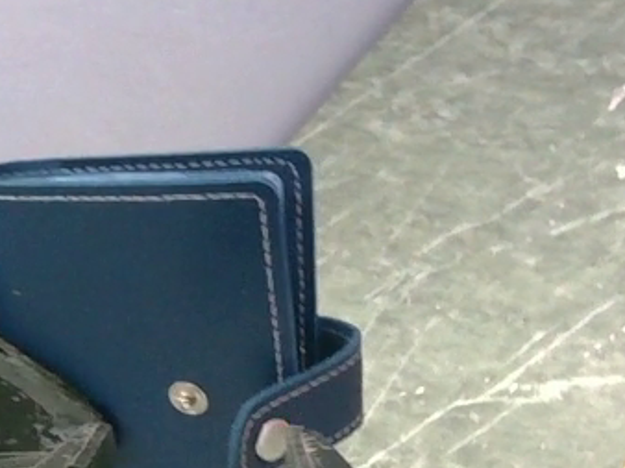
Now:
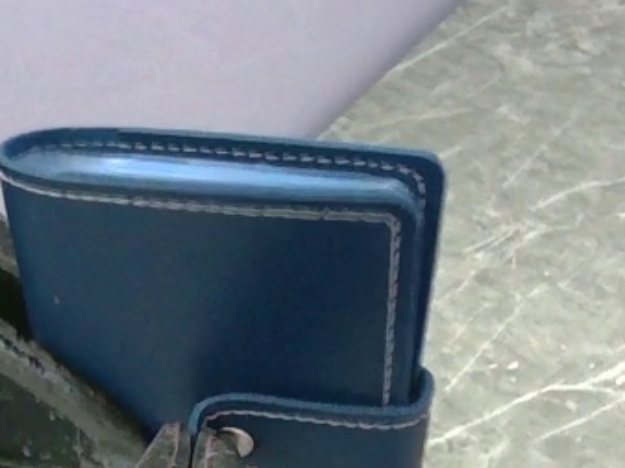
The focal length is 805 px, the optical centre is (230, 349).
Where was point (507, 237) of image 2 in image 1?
[400, 281]
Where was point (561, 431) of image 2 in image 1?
[469, 441]
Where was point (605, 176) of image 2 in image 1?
[475, 219]
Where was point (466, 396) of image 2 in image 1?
[383, 424]
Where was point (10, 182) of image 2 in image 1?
out of view
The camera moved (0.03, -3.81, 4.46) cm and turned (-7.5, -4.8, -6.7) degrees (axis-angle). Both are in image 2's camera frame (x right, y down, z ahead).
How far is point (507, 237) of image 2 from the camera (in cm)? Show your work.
In image 1: (400, 281)
Lens distortion: small
Corrected for the turn = (400, 281) rotated by (7.5, 4.8, 6.7) degrees = (489, 196)
Parallax in y = 196 − 237 = -41 px
Pixels from centre = 196 − 349 = -153 px
Depth = (focal length × move down − pixels from centre × move ahead) ÷ parallax = (805 × (-3.81) − (-153) × 4.46) ÷ (-41) = (-3067.05 − (-682.38)) ÷ (-41) = -2384.67 ÷ (-41) = 58.2 cm
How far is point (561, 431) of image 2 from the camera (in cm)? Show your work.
In image 1: (469, 441)
Lens distortion: small
Corrected for the turn = (469, 441) rotated by (7.5, 4.8, 6.7) degrees = (535, 368)
Parallax in y = 368 − 431 = -63 px
Pixels from centre = 368 − 349 = 19 px
Depth = (focal length × move down − pixels from centre × move ahead) ÷ parallax = (805 × (-3.81) − 19 × 4.46) ÷ (-63) = (-3067.05 − 84.74) ÷ (-63) = -3151.79 ÷ (-63) = 50.0 cm
